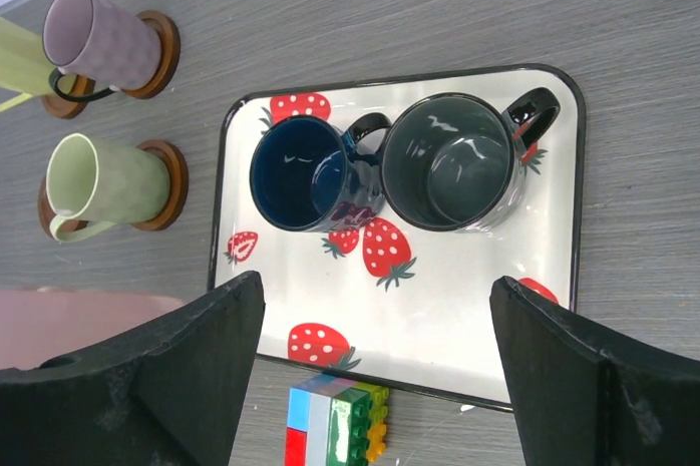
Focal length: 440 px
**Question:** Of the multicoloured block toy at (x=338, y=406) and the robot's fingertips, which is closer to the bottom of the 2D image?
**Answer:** The multicoloured block toy at (x=338, y=406) is nearer the bottom of the 2D image than the robot's fingertips.

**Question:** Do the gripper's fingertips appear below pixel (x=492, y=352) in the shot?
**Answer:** No.

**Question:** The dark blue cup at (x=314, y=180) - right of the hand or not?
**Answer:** No.

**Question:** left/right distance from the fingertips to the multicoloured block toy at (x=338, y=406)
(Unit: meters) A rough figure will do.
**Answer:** Looks like 0.03 meters left.

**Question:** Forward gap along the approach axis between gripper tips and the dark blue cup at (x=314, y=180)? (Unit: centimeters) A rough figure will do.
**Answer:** Around 21 centimeters forward.

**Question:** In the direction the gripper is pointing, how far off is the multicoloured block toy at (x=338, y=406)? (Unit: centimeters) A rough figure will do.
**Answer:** The multicoloured block toy at (x=338, y=406): 3 centimeters.

